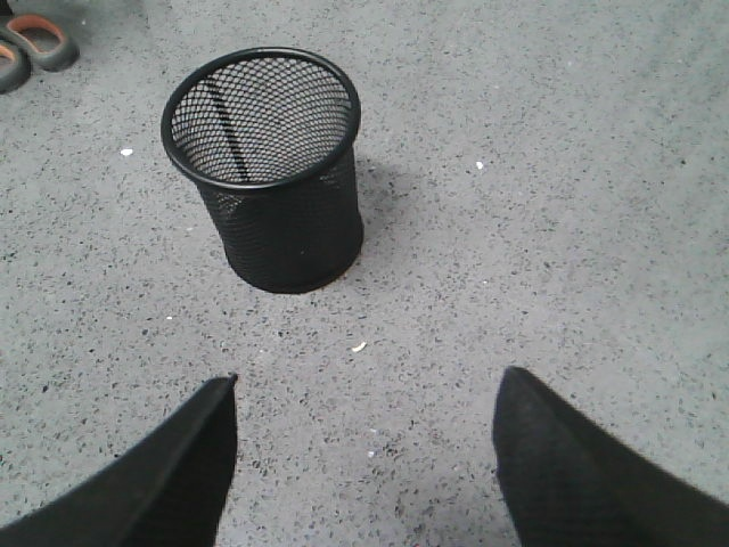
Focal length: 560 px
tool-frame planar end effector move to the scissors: left 25.8 cm, then up 7.4 cm
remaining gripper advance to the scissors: 35.7 cm
